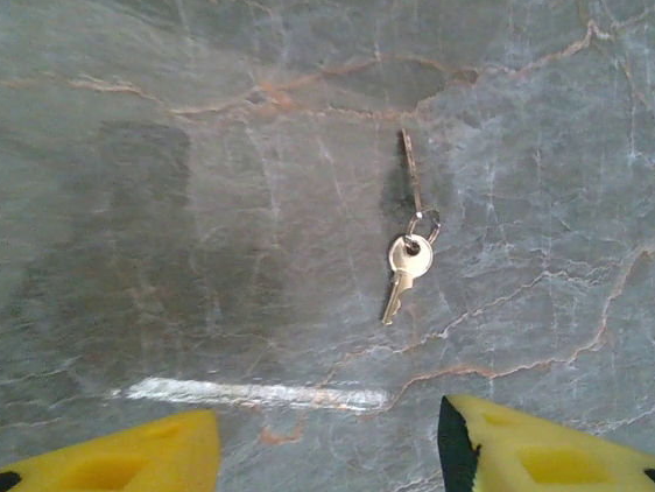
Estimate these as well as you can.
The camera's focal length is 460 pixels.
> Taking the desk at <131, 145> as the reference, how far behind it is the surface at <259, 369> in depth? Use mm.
22 mm
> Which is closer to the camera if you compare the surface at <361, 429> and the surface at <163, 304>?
the surface at <163, 304>
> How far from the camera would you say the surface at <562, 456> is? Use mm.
71 mm
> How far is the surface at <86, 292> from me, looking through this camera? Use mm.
115 mm
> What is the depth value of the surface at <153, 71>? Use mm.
113 mm
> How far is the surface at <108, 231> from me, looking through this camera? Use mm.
115 mm
